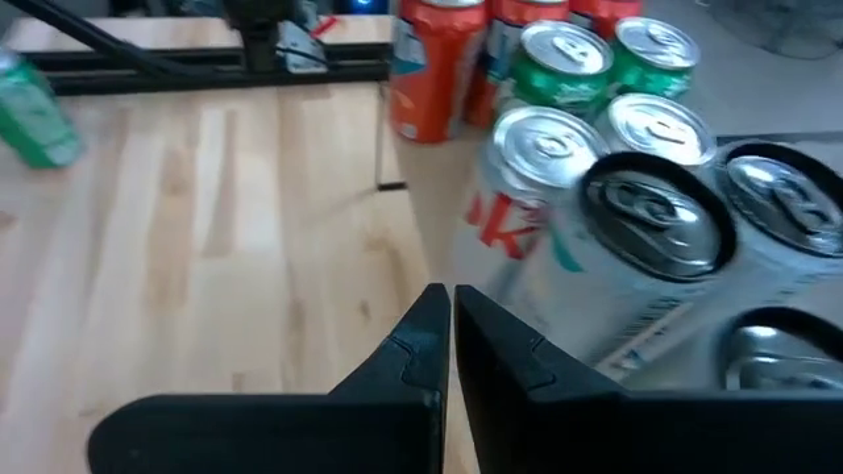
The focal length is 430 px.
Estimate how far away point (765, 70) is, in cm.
246.3
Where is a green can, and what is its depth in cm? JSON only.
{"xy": [560, 70], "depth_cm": 24.2}
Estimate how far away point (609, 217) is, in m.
0.137
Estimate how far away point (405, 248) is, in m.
0.481
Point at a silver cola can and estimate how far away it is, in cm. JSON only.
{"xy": [543, 149], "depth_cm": 20.6}
